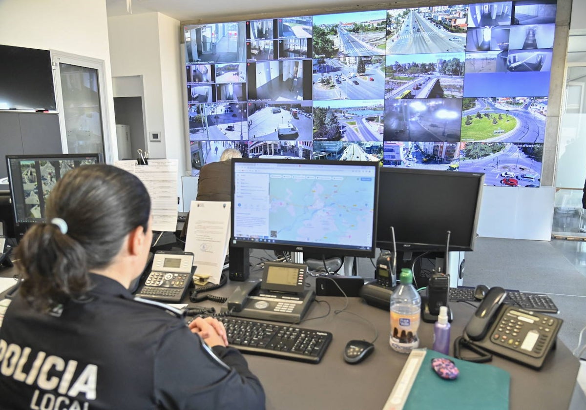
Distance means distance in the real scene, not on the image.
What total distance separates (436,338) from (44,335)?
3.00ft

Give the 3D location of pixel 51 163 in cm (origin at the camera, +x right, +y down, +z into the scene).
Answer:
(-121, -21, 205)

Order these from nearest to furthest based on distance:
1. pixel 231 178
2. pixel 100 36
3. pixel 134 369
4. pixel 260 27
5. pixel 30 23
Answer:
pixel 134 369, pixel 231 178, pixel 30 23, pixel 100 36, pixel 260 27

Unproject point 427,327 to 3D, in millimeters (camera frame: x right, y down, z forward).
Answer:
(415, 379, 1268)

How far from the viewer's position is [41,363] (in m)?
0.77

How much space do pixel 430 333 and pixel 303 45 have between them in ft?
16.9

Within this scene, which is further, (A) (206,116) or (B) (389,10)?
(A) (206,116)

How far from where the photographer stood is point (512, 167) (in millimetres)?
5109

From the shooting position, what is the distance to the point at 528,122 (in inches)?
196

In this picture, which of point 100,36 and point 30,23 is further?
point 100,36

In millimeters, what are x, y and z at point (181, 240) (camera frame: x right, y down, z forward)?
(-617, 196, 2273)

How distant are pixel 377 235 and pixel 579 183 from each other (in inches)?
194

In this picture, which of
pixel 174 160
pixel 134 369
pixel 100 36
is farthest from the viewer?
pixel 100 36

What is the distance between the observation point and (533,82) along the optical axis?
4.91 m

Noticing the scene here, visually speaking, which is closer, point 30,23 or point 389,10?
point 30,23

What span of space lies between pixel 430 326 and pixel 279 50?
519 centimetres

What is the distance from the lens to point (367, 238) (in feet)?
4.63

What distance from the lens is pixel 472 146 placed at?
520cm

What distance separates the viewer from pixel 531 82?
491 centimetres

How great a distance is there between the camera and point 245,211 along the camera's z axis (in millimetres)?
1524

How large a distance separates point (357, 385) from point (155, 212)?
1.36m

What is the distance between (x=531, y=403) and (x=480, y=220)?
4819 mm

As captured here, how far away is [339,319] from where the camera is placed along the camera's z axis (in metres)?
1.33
